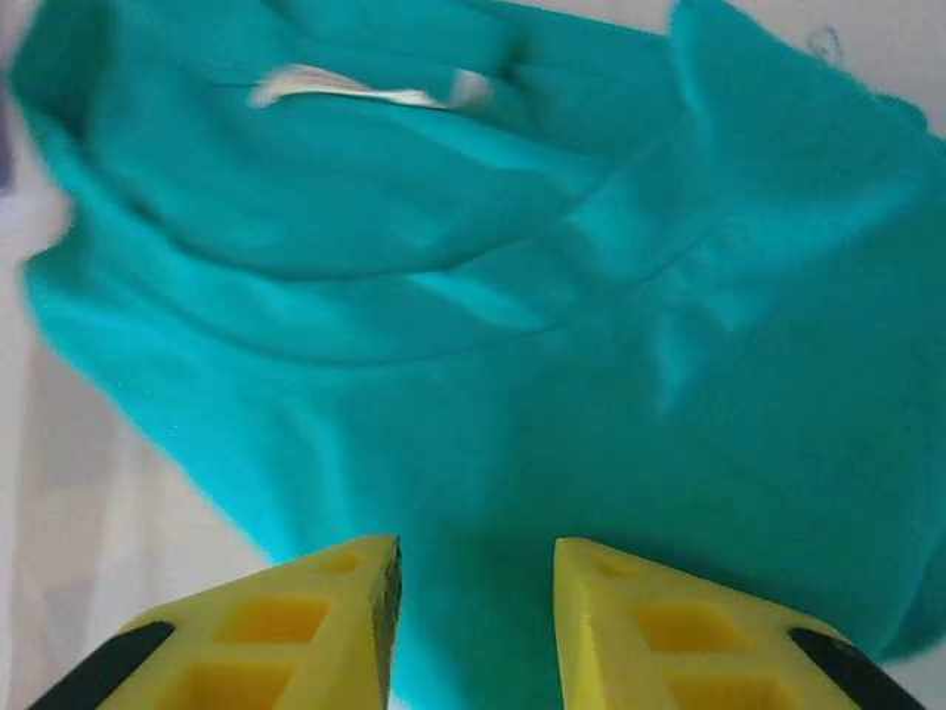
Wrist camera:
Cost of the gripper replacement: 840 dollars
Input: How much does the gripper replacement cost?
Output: 840 dollars
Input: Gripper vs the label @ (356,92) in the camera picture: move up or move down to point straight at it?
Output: Up in the wrist-cam view.
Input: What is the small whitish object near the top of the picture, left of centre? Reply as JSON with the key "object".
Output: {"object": "fabric tag"}
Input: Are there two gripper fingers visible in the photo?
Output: Yes, there are two.
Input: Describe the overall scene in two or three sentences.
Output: A teal piece of clothing with a curved neckline lies loosely on a pale, faintly patterned cloth surface. A small whitish tag shows inside the neckline. Two yellow gripper fingers with dark parts at their outer edges reach in from the bottom of the picture.
